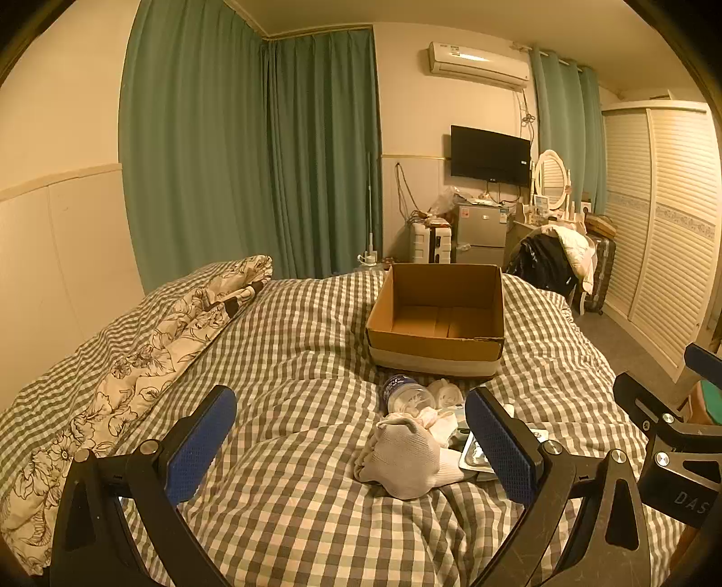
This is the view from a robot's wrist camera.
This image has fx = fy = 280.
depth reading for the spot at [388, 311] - 0.55 m
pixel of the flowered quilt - [149, 361]
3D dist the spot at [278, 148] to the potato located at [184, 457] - no potato visible
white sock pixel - [404, 456]
